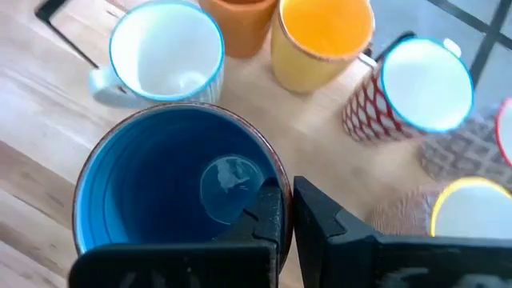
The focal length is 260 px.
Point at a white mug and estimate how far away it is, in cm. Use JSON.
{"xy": [166, 49], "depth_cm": 21.5}
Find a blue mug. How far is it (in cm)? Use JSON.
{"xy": [173, 192], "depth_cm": 14.7}
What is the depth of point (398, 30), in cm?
143.4
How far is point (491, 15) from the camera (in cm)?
153.8
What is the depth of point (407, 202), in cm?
23.5
